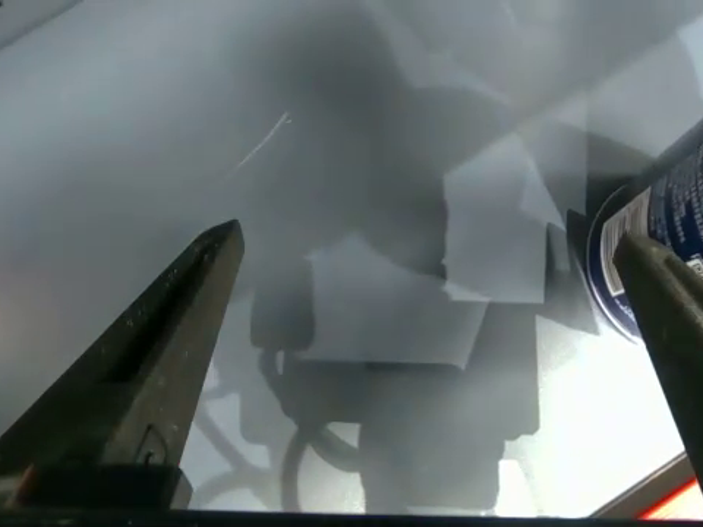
The surface at column 356, row 157 appears at a camera distance of 187 millimetres.
In camera coordinates, the surface at column 580, row 363 has a depth of 156 millimetres.
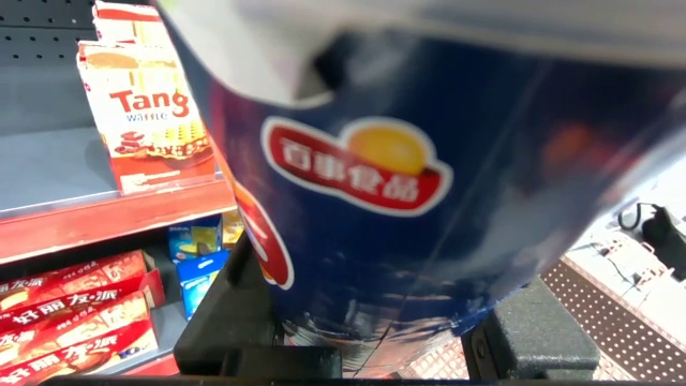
The surface at column 145, row 327 appears at a camera distance of 596 millimetres.
In camera coordinates, the surface at column 61, row 361 has a depth of 542 millimetres.
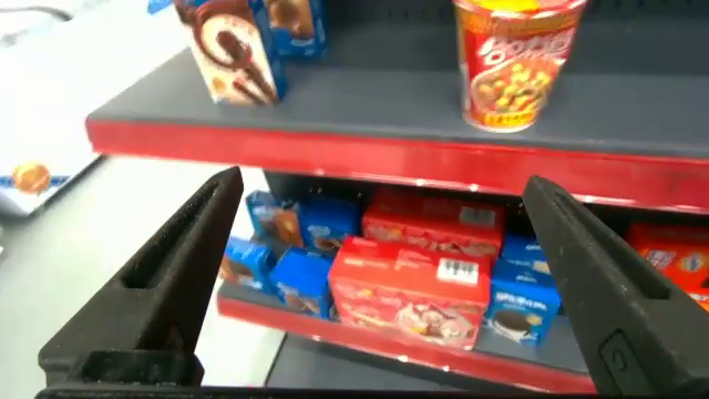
The surface at column 192, row 112 appears at a camera distance of 415 millimetres.
In camera coordinates, the surface at column 628, row 63 has a depth of 385 millimetres.
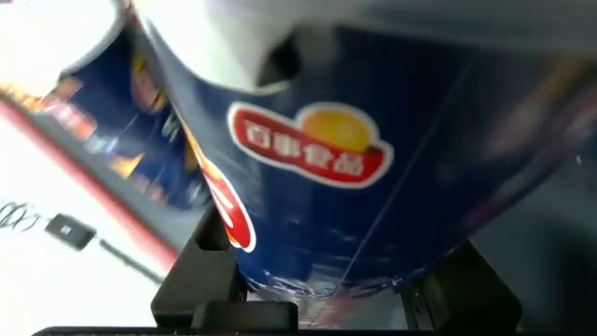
The surface at column 574, row 270 appears at a camera distance of 293 millimetres.
In camera coordinates, the surface at column 148, row 77 has a depth of 210 millimetres.
